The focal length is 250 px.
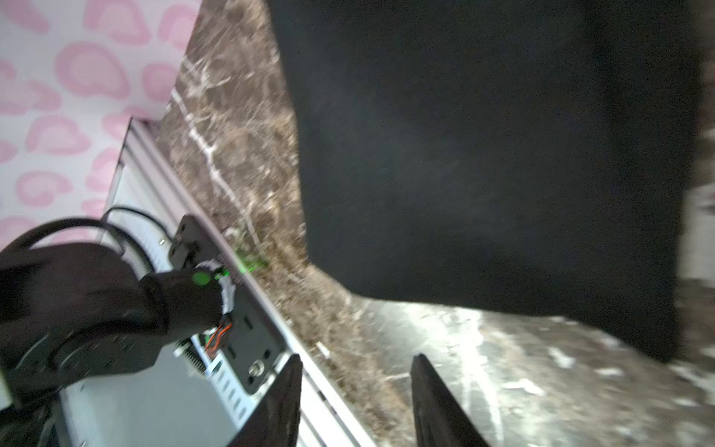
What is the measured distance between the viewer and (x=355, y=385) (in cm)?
20.3

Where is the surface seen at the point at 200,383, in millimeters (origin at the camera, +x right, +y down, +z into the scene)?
(-183, 175, 296)

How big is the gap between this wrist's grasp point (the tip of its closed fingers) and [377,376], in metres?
0.116

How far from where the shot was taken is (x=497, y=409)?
0.155 m

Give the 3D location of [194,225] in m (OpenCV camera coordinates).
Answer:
(-0.188, 0.001, 0.294)

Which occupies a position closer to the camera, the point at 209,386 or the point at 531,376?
the point at 531,376

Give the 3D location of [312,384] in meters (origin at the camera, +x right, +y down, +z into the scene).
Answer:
(-0.038, 0.134, 0.225)

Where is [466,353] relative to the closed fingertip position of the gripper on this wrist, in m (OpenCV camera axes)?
(0.072, 0.028, 0.069)

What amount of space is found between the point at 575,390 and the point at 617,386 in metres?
0.018

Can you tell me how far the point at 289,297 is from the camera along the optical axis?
23.7 centimetres

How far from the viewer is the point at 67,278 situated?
15.9cm

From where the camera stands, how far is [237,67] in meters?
0.274

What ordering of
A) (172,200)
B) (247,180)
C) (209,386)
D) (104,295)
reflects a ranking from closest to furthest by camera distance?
(104,295)
(247,180)
(209,386)
(172,200)

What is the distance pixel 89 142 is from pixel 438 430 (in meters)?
0.545

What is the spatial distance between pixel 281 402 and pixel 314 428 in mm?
196

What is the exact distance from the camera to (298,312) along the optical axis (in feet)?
0.758

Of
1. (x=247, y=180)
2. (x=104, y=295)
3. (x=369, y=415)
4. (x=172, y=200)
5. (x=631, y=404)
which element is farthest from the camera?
(x=172, y=200)

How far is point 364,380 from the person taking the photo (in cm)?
19.9

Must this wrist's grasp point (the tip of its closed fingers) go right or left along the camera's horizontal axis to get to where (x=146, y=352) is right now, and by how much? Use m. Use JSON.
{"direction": "left", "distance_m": 0.162}

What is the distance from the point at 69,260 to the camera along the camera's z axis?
6.53 inches

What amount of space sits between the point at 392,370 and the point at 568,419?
10.3 cm

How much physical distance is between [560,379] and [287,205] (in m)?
0.227

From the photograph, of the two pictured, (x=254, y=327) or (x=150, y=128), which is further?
(x=150, y=128)

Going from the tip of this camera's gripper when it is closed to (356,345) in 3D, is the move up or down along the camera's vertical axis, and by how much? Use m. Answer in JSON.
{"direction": "down", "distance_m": 0.041}

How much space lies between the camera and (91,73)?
334mm

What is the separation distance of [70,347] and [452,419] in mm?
215

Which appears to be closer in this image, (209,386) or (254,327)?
(254,327)
